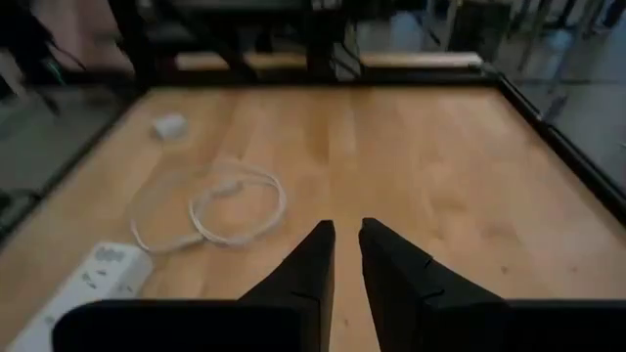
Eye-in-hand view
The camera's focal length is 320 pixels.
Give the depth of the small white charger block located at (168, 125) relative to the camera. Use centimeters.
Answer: 50.9 centimeters.
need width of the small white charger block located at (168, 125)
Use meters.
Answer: 0.051 meters.
